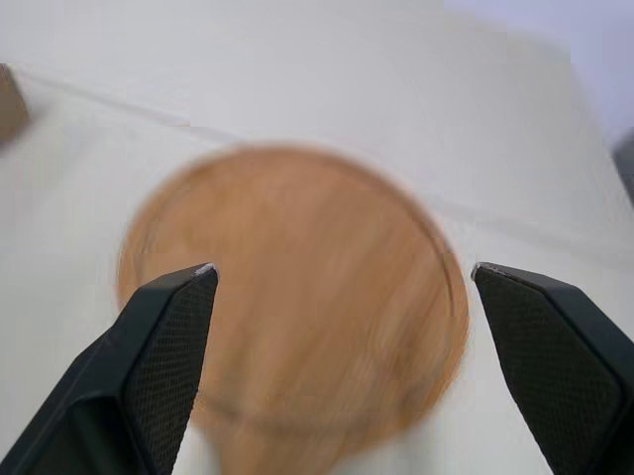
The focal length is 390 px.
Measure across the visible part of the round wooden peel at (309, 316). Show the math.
Real span ≈ 18.4 cm
Edges: (215, 158), (383, 439)
Apparent span = √((383 − 215)² + (439 − 158)²) = 327 px
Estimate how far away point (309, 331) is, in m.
0.192
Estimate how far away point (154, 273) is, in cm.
19.2
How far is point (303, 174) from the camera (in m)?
0.252
